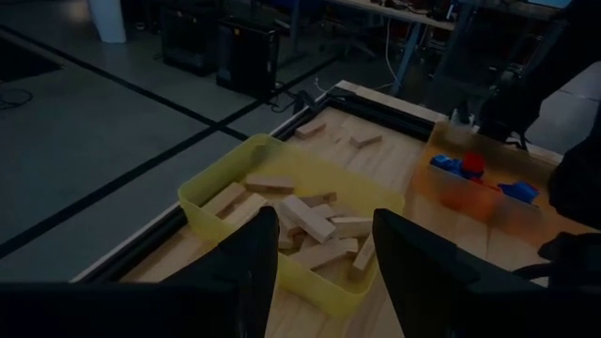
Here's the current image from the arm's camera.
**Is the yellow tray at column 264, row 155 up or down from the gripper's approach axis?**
Down

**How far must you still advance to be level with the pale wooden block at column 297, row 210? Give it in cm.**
Around 25.1 centimetres

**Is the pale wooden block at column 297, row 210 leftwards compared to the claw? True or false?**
True

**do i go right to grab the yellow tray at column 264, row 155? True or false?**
False

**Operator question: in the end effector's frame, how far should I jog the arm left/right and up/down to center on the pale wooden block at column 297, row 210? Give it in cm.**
Left 1.8 centimetres; down 12.3 centimetres

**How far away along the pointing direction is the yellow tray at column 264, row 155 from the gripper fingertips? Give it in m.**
Around 0.394 metres

